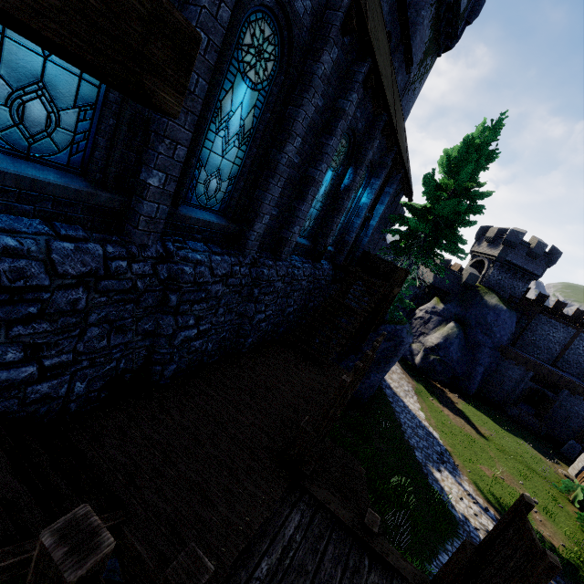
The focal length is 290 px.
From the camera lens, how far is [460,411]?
25.3 m

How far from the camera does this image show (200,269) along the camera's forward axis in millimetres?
6078

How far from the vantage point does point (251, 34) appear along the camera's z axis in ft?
16.9

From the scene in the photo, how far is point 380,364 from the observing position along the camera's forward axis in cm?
1803

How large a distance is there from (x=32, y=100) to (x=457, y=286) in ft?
124

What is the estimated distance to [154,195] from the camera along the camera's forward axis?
4570 mm

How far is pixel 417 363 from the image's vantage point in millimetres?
30984

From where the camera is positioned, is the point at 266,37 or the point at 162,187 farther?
the point at 266,37

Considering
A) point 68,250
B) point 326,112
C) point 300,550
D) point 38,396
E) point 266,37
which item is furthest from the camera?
point 326,112

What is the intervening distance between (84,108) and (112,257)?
199 cm

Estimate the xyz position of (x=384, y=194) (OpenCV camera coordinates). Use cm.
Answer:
(516, -542, 1628)

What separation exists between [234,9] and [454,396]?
31.9m

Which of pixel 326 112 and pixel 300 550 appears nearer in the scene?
pixel 300 550

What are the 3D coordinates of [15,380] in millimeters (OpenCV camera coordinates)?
(-3601, 1157, 3797)

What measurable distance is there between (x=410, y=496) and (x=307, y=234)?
1268 centimetres

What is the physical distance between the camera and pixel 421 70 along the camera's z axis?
797 inches

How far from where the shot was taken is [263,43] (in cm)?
543

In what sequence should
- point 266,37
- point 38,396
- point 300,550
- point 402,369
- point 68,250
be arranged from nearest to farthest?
point 68,250 → point 38,396 → point 300,550 → point 266,37 → point 402,369

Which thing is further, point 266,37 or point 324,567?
point 266,37

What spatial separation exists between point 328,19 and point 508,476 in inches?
1009

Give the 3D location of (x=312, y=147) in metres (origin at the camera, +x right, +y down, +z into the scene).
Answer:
(0.59, -4.12, 8.32)

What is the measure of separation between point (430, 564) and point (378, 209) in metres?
15.5

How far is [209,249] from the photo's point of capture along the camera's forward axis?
6633 mm
